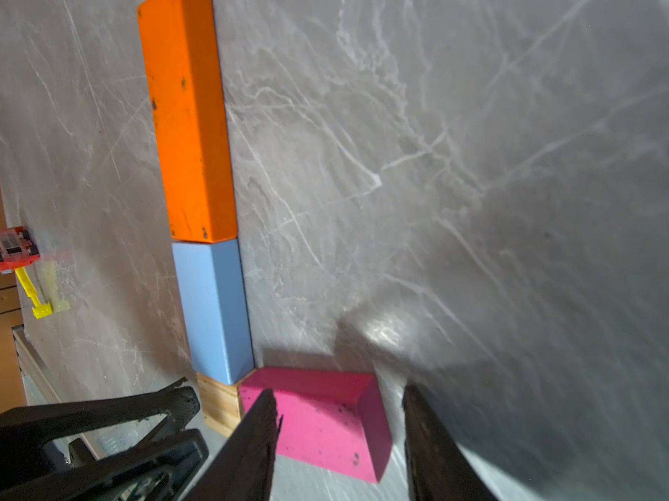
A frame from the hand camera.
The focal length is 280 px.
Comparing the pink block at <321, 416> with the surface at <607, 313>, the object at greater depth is the pink block at <321, 416>.
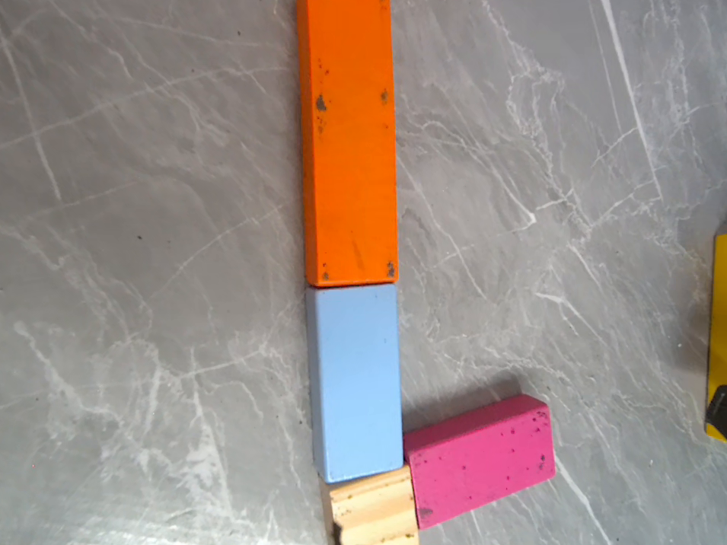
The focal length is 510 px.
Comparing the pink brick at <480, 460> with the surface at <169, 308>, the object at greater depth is the pink brick at <480, 460>.
